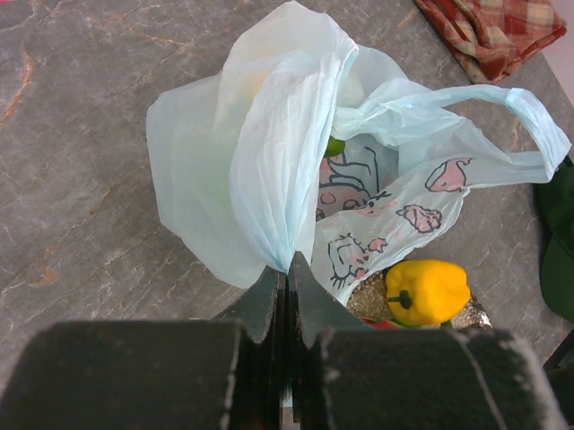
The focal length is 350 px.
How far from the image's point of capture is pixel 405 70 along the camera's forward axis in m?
0.52

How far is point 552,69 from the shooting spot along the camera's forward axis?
2.126 ft

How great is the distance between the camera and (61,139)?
0.34 meters

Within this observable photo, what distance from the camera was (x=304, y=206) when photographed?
12.9 centimetres

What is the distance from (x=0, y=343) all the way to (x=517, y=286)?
2.029ft

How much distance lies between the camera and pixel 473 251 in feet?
1.62

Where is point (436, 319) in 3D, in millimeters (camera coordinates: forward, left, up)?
(361, -149, -107)

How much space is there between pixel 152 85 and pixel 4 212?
0.623 ft

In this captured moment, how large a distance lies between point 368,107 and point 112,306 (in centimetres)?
32.0

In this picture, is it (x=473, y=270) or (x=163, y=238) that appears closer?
(x=163, y=238)

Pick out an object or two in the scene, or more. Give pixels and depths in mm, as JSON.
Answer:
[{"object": "yellow pepper", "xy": [430, 290], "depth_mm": 366}, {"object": "light blue plastic bag", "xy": [270, 152], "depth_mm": 136}]

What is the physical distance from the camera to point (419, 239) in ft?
0.91

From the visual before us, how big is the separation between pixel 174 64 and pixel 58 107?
0.420 feet

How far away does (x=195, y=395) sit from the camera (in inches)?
1.18

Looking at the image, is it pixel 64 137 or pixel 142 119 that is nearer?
pixel 64 137

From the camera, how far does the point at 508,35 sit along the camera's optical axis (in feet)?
1.86

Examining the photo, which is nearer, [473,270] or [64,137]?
[64,137]

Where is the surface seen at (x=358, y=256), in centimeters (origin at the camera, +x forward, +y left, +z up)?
(26.2, -4.9, -3.0)
